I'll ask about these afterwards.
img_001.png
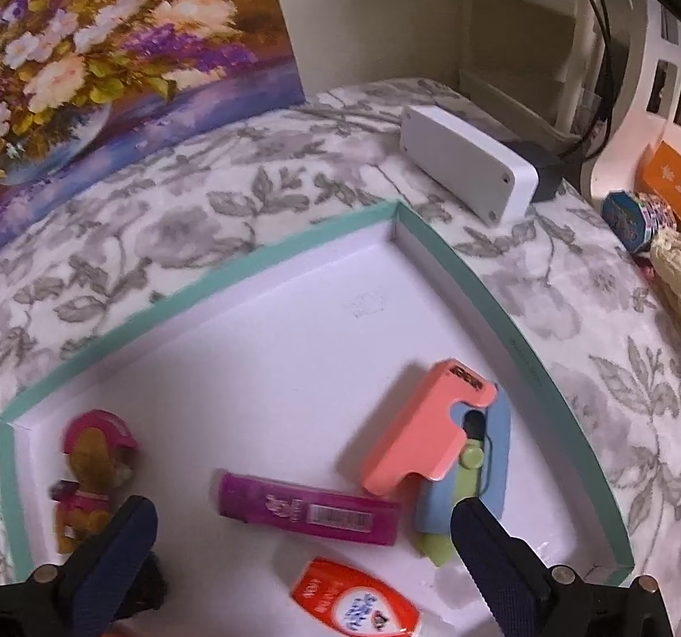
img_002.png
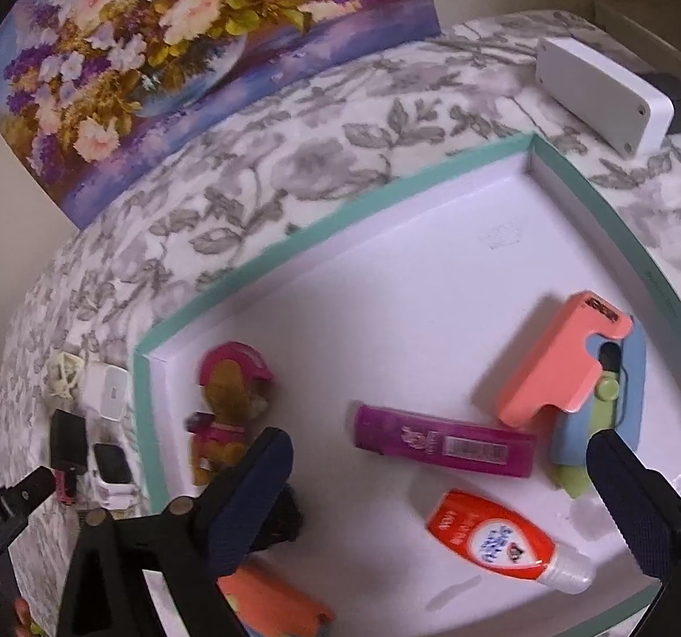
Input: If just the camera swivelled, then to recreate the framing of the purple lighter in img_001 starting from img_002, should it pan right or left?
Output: right
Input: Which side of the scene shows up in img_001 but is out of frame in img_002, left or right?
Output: right
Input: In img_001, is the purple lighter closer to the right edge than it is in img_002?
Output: no
